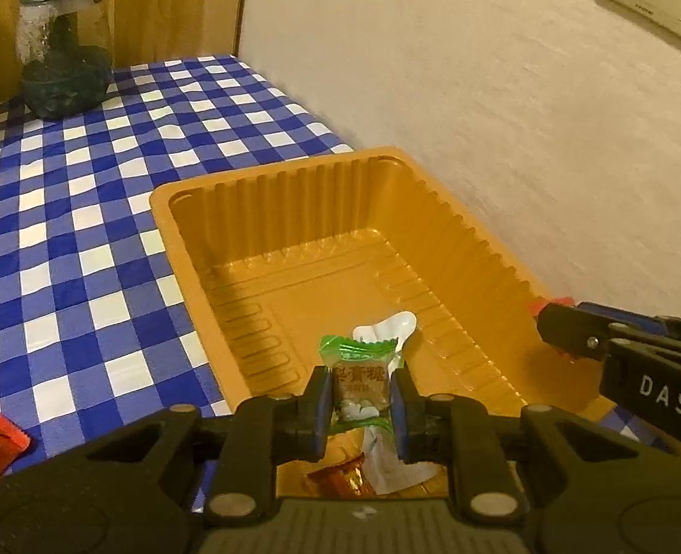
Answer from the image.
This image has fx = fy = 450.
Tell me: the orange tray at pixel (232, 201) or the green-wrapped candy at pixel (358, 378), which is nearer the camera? green-wrapped candy
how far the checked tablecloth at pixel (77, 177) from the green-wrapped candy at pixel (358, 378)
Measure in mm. 382
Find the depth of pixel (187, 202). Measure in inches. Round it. 12
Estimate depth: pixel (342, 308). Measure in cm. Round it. 33
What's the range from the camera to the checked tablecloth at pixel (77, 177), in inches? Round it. 15
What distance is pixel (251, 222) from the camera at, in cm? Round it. 33
